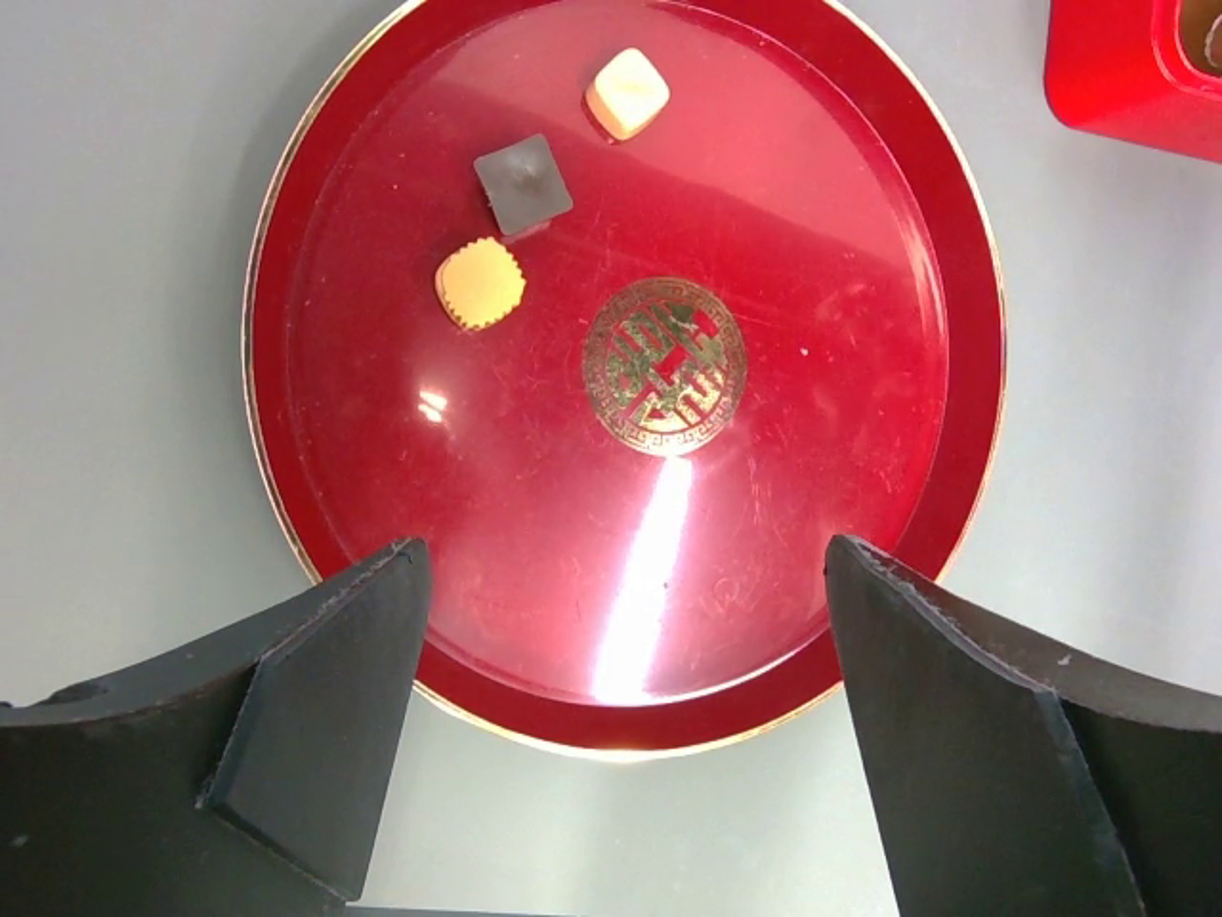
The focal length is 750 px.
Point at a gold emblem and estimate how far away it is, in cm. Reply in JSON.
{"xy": [663, 363], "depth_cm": 29.7}
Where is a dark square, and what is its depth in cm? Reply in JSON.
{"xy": [520, 176], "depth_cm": 25.4}
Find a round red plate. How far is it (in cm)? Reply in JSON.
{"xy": [774, 256], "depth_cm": 30.9}
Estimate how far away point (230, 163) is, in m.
0.246
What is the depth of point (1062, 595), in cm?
38.4
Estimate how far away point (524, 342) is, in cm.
27.9
